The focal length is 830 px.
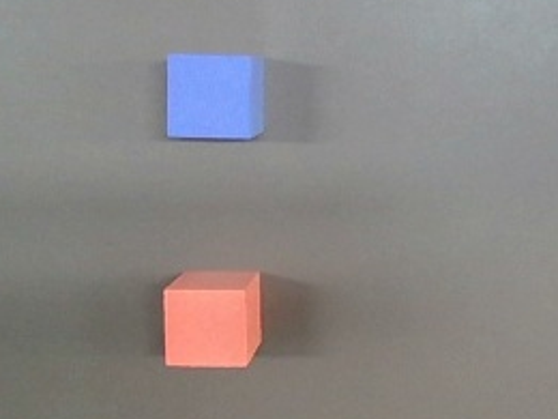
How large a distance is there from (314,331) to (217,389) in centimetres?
9.6

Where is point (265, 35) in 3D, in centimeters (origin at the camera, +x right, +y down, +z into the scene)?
(-1.0, -13.7, 66.1)

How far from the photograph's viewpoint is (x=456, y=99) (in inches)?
25.39

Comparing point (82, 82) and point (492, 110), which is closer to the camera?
point (492, 110)

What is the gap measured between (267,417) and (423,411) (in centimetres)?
13.2

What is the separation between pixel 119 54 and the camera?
68.4 cm

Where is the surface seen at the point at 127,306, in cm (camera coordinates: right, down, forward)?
(-12.1, 7.9, 72.1)

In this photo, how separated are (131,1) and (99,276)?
0.736 feet

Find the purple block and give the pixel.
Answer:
(213, 95)

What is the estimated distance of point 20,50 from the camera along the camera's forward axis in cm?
69.6

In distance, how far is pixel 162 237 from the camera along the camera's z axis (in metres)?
0.706

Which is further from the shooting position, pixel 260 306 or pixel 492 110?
pixel 260 306

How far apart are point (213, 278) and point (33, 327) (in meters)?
0.166

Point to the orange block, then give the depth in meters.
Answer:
(211, 319), 0.647 meters

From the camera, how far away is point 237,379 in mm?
718

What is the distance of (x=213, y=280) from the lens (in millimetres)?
674

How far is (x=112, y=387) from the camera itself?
2.418 feet

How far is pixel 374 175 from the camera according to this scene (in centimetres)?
66.7
